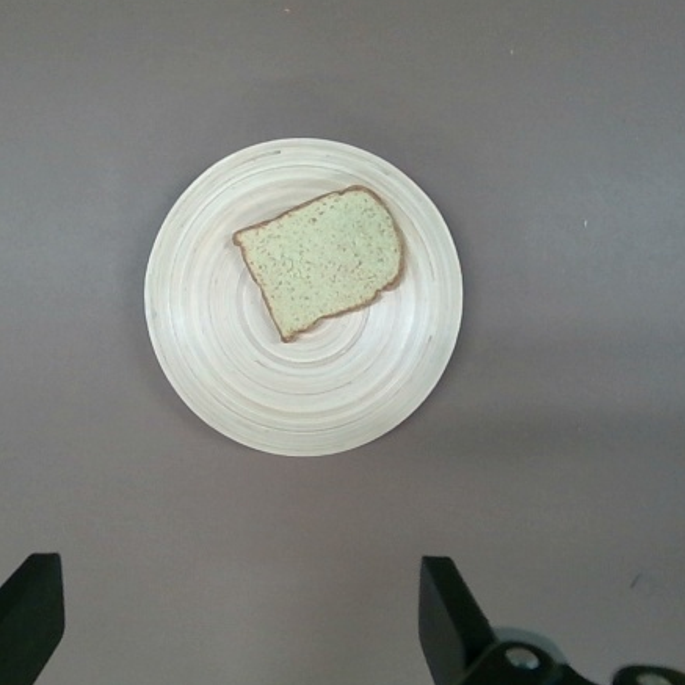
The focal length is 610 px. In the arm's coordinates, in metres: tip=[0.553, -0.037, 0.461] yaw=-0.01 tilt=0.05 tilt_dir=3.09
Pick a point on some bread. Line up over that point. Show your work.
Bread: pixel (322, 260)
Where the gripper would land: (291, 385)
Error right in the picture ≈ 0.032 m
Error up in the picture ≈ 0.122 m
Picture right, in the arm's axes = (cos(yaw), sin(yaw)) = (cos(-0.01), sin(-0.01)) = (1.000, -0.010)
Picture up, in the arm's axes = (-sin(yaw), cos(yaw)) = (0.010, 1.000)
Move = error right × picture right + error up × picture up = 0.032 × (1.000, -0.010) + 0.122 × (0.010, 1.000) = (0.033, 0.122) m
Target = tip + move = (0.553, -0.037) + (0.033, 0.122) = (0.586, 0.085) m
Distance to move = √(0.033² + 0.122²) = 0.126 m
Already lined up (within 0.02 m)? 0.126 ≥ 0.02, so no
